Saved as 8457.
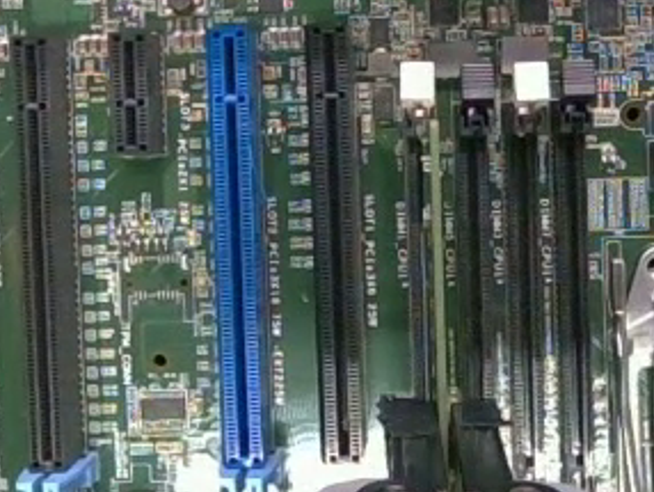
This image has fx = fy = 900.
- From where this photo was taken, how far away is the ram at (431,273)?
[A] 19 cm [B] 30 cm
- A
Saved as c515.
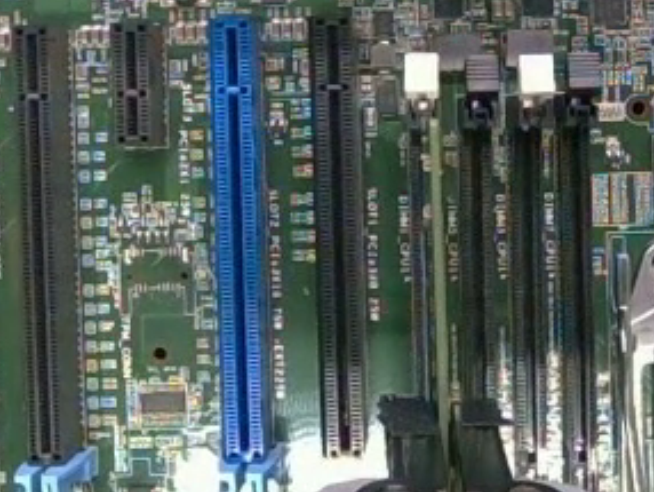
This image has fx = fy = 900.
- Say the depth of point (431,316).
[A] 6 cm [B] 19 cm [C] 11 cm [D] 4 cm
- B
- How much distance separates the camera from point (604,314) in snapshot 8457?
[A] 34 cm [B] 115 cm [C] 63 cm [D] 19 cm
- D
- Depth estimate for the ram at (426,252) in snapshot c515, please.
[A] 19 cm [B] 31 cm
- A
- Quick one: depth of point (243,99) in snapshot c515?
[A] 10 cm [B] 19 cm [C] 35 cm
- B
